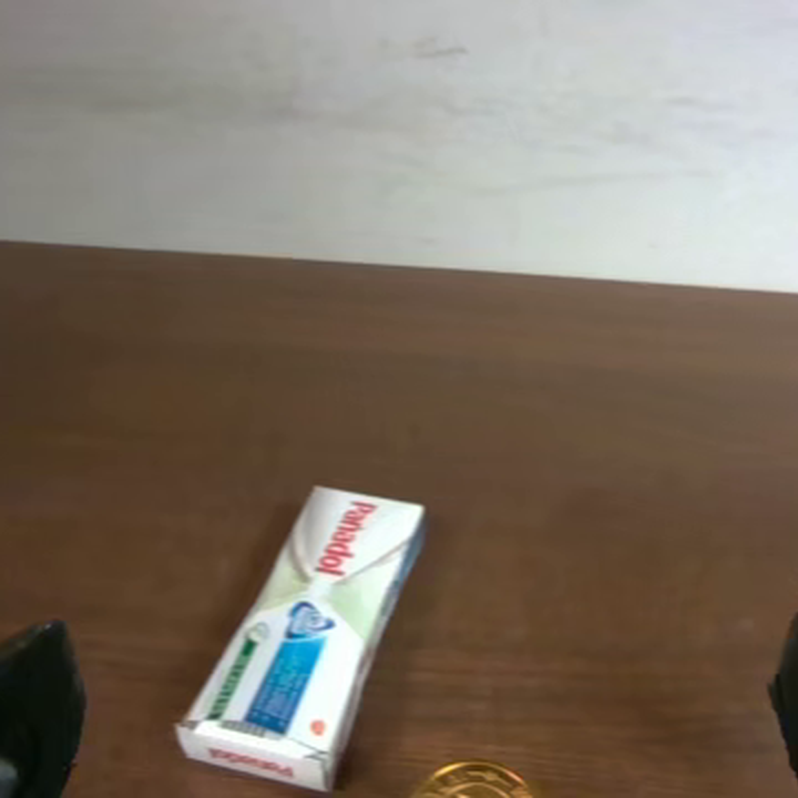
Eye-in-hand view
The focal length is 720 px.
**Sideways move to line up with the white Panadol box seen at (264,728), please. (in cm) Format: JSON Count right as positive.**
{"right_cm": -5.2}

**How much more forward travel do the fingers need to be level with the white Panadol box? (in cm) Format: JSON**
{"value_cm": 8.4}

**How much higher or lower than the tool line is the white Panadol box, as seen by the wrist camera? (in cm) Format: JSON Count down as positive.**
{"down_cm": 11.6}

